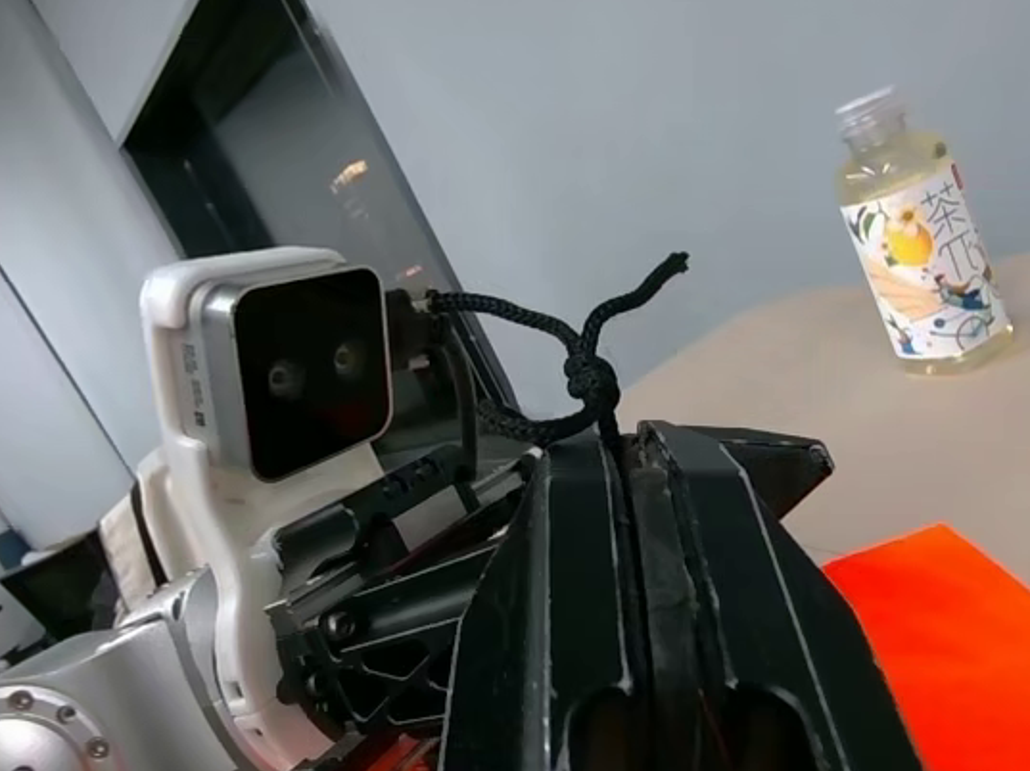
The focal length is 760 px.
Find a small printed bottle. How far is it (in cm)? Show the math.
Pixel: (923, 257)
Endpoints: (865, 96), (967, 369)
Span in pixels = √((967 - 865)² + (369 - 96)²) = 291 px
Actual span ≈ 17.1 cm
Depth = focal length · actual span / span in pixels = 760 · 17.1 / 291 = 44.7 cm
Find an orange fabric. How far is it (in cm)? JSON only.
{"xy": [996, 660], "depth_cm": 21.0}
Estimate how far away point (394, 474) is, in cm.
16.4
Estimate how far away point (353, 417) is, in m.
0.171
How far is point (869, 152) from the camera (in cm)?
44.2
